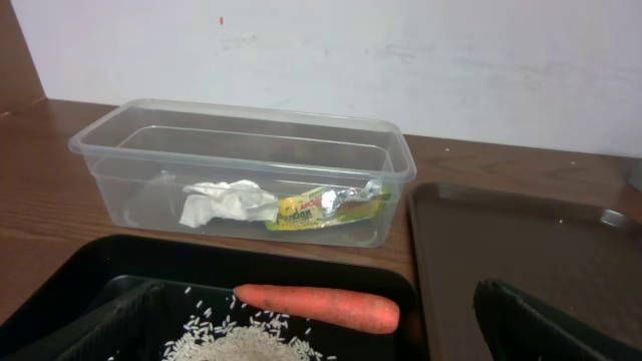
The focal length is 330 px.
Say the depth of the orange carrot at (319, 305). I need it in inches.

10.2

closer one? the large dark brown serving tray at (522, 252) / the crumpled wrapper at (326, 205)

crumpled wrapper

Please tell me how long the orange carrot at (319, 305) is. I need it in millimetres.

139

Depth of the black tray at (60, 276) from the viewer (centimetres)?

23.8

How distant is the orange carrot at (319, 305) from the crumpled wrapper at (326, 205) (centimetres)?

9.4

